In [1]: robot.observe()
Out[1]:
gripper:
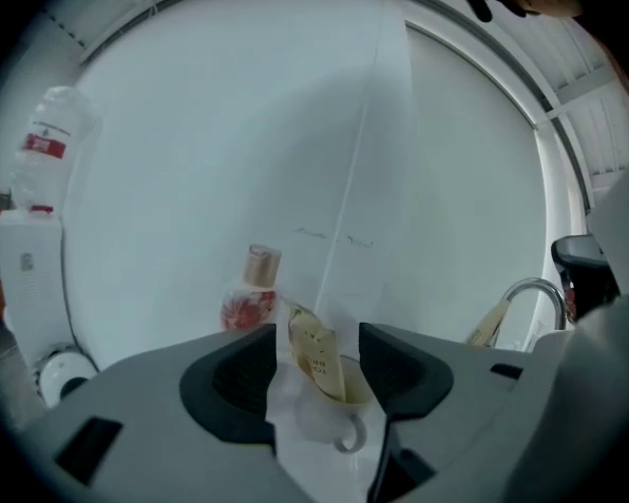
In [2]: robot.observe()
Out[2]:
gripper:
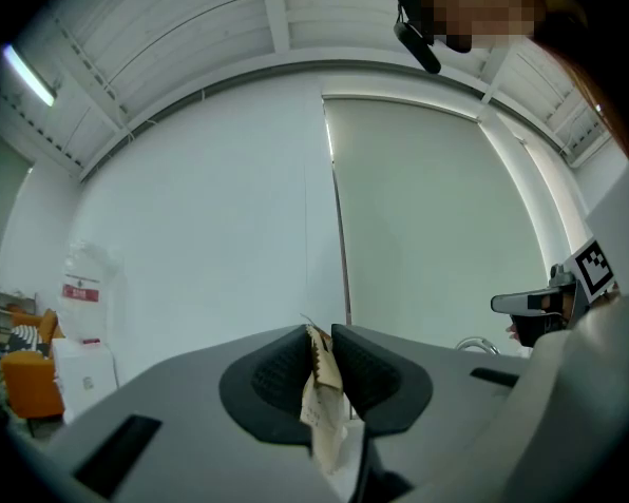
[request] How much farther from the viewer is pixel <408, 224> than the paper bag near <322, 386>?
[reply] approx. 56.1 centimetres
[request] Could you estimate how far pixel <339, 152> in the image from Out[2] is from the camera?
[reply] approx. 79.9 centimetres
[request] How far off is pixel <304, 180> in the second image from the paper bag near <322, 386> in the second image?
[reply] approx. 57.6 centimetres
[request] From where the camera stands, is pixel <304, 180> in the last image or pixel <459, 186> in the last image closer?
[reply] pixel <304, 180> in the last image
